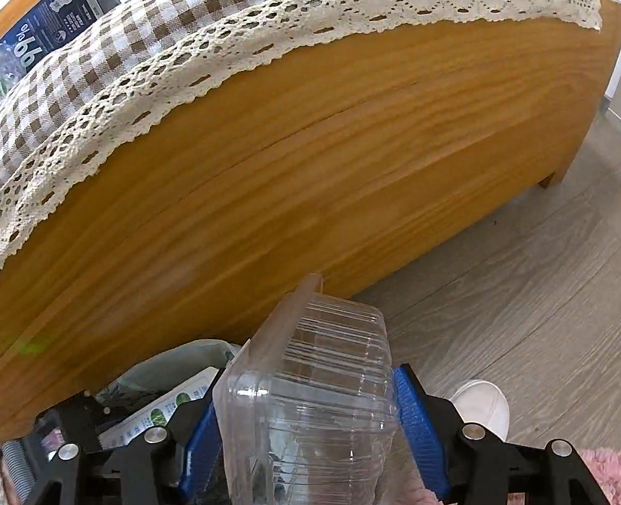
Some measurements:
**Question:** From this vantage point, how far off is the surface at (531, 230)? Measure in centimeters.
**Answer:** Maybe 44.7 cm.

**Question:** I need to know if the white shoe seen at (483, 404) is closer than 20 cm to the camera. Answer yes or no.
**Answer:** No

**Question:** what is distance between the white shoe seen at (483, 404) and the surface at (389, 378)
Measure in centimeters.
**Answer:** My estimate is 31.1 cm.

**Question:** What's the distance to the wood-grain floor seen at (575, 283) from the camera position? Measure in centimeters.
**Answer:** It's about 38.7 cm away.

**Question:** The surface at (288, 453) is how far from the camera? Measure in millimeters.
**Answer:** That's 96 mm.

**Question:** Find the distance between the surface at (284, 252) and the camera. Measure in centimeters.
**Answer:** The depth is 26.7 cm.

